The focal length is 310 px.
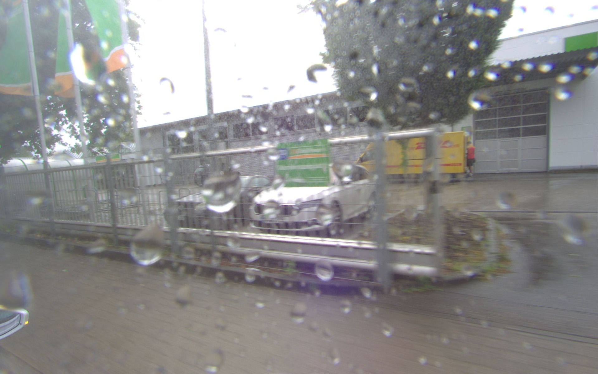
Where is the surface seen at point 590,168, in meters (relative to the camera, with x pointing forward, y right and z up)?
(17.64, 16.78, 1.37)

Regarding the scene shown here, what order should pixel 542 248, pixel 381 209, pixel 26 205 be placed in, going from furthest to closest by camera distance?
1. pixel 26 205
2. pixel 542 248
3. pixel 381 209

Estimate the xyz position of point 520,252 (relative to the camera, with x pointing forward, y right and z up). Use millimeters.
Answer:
(4457, 3225, -838)

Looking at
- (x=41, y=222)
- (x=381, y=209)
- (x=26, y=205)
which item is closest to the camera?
(x=381, y=209)

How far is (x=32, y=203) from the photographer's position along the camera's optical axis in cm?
785

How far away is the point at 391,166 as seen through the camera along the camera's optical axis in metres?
3.16

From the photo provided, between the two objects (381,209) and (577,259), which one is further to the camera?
(577,259)

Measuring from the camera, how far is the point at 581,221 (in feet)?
21.2

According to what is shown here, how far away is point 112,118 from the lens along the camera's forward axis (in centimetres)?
1211

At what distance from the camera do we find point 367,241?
4.81 m

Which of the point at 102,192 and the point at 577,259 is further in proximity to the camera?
the point at 102,192

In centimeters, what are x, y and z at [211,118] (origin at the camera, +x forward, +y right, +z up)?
(491, -141, 115)

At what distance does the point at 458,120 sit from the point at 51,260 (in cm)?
800

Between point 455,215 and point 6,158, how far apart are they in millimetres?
12971

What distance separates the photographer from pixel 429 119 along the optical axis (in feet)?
20.9

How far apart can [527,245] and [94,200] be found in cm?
760

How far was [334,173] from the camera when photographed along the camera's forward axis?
129 inches

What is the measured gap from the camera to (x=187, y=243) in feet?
15.7

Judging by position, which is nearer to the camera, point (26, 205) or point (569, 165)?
point (26, 205)

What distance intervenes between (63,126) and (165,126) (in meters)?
25.1

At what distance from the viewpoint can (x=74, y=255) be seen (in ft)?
18.7

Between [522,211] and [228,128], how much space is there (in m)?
27.2

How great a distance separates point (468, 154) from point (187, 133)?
28.1 m
